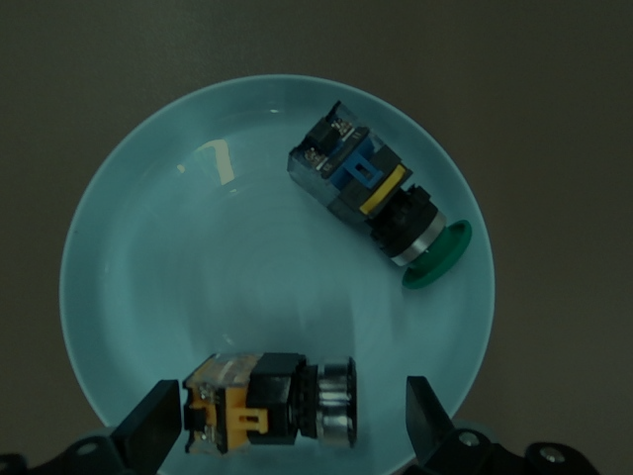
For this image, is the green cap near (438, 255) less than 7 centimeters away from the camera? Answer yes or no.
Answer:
no
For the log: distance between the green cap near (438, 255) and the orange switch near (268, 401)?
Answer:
roughly 8.9 centimeters
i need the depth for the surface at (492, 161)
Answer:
roughly 19.0 centimeters
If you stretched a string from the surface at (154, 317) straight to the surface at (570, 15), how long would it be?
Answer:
roughly 25.2 centimeters
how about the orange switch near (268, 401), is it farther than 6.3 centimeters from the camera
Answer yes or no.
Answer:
yes
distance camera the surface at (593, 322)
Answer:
roughly 19.3 centimeters
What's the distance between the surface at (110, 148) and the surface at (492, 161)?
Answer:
roughly 18.3 centimeters
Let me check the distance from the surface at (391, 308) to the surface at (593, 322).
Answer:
roughly 10.6 centimeters
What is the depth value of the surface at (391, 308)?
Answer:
roughly 18.4 centimeters
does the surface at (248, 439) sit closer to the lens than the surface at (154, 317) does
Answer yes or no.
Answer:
yes
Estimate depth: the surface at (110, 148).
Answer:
roughly 17.6 centimeters
